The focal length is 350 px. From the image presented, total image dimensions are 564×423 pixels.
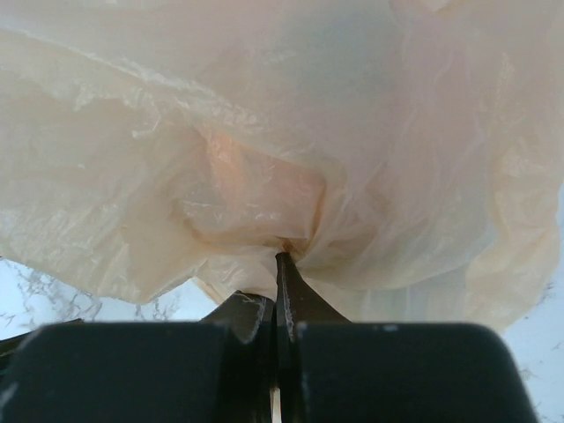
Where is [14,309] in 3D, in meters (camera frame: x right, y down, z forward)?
(-0.237, 0.087, 0.304)

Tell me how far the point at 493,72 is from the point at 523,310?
0.543ft

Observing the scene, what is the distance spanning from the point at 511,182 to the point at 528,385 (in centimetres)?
14.6

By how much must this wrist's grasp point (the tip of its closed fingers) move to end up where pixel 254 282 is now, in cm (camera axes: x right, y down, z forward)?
(-0.6, 0.1, -4.2)

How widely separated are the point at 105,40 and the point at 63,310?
0.227 meters

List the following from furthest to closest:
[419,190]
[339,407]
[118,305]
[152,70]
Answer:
[118,305] > [419,190] > [152,70] > [339,407]

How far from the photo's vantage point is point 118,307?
0.288m

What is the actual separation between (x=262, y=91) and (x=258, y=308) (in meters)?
0.154

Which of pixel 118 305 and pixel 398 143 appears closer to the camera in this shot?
pixel 398 143

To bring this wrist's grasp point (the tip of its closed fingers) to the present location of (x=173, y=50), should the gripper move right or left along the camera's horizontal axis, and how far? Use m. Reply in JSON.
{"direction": "left", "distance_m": 0.061}

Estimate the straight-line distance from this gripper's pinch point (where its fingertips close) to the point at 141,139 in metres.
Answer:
0.112

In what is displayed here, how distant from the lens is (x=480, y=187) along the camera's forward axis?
0.769ft

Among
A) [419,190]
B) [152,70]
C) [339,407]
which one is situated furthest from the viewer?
[419,190]

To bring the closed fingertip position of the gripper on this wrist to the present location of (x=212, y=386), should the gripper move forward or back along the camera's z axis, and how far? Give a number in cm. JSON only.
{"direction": "back", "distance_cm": 11.6}

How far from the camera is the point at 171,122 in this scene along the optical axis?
0.196m

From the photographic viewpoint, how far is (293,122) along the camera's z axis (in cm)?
20.8

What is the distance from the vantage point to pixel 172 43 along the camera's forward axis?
0.663 ft

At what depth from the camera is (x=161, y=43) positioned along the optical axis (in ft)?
0.661

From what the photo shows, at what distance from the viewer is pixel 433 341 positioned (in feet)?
0.107

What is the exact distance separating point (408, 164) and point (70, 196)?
20.7cm

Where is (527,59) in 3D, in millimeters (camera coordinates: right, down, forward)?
(165, -102, 228)

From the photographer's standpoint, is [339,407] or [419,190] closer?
[339,407]

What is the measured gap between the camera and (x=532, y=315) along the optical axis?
0.786ft

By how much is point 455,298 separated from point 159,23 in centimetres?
27.3

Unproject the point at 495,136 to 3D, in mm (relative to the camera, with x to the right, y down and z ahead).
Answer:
(150, -53, 238)

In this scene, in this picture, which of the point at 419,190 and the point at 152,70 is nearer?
the point at 152,70

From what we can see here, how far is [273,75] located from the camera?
207 millimetres
